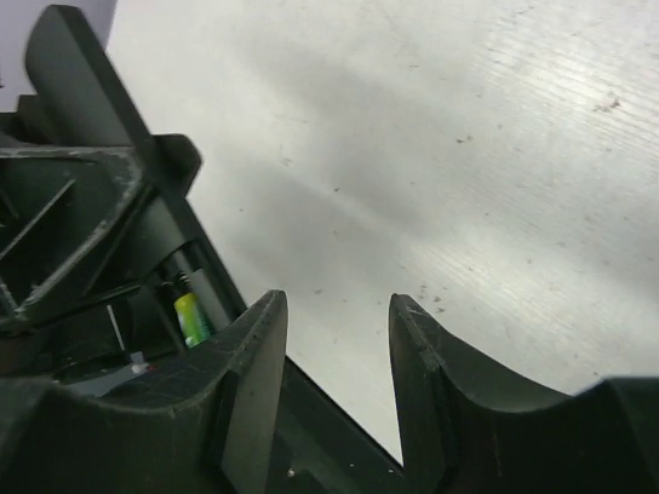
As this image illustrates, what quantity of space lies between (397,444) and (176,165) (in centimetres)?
26.3

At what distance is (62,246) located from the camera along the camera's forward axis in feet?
0.585

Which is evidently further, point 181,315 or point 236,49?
point 236,49

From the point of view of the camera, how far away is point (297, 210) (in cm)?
37.4

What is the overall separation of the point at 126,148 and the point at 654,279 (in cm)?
24.9

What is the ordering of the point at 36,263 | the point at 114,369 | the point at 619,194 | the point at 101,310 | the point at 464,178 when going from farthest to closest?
the point at 114,369, the point at 101,310, the point at 464,178, the point at 619,194, the point at 36,263

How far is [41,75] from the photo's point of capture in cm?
16.9

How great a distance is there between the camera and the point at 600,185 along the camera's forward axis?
247 mm

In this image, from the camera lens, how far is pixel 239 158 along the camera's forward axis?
1.338 ft

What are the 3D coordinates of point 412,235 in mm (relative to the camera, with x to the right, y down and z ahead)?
(55, -8, 316)

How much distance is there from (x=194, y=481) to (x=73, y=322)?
333 mm

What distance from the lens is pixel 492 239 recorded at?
28.4 cm

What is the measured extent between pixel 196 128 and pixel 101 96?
289 millimetres

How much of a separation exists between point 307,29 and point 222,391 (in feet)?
1.092

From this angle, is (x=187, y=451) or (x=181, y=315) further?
(x=181, y=315)

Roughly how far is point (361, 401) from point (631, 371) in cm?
18.0

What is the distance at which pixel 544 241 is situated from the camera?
26.6 cm

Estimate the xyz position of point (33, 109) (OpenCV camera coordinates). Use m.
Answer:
(-0.130, -0.061, 0.212)

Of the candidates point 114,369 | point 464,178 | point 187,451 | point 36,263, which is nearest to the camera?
point 187,451

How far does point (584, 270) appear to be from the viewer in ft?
0.838

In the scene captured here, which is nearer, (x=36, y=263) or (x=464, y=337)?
(x=36, y=263)

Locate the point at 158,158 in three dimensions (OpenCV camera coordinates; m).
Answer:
(-0.056, -0.029, 0.158)

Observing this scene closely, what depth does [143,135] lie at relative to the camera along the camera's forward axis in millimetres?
160
